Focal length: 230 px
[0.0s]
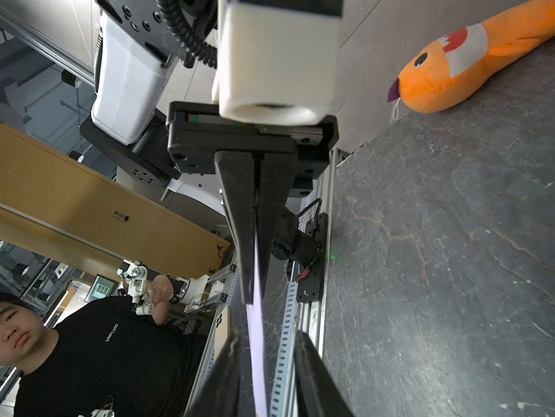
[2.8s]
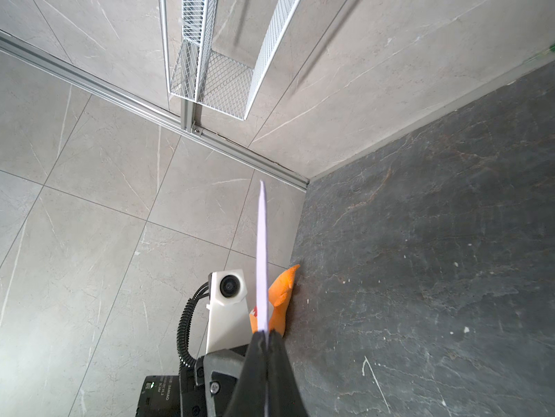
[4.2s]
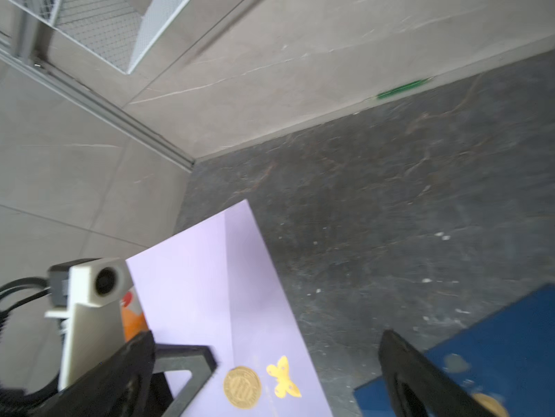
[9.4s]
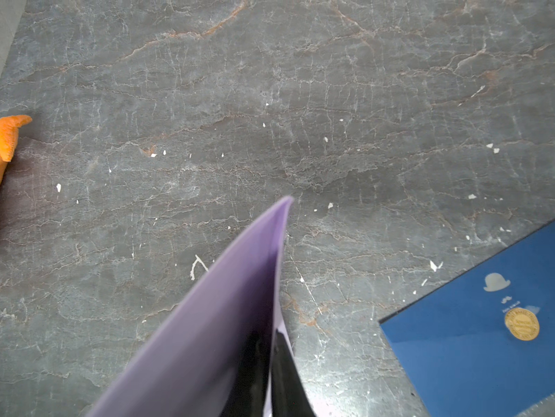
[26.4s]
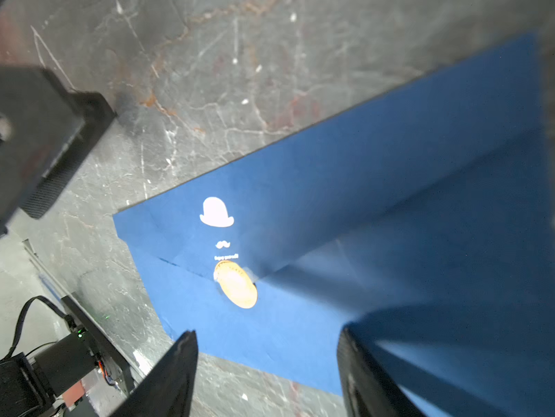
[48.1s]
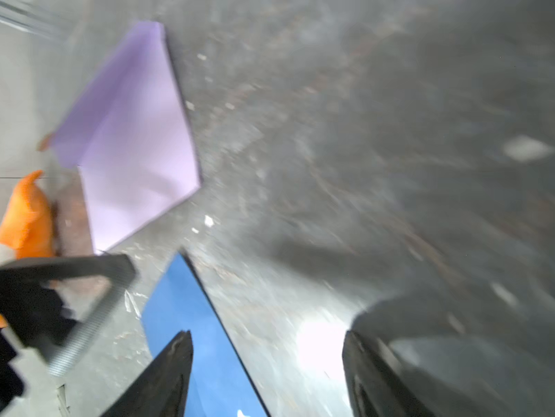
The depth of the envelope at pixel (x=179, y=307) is 172mm.
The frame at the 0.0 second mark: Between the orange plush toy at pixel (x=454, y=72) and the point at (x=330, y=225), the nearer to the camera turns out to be the orange plush toy at pixel (x=454, y=72).
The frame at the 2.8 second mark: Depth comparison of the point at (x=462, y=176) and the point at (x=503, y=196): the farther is the point at (x=462, y=176).
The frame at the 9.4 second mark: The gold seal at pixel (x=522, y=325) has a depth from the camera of 215mm.
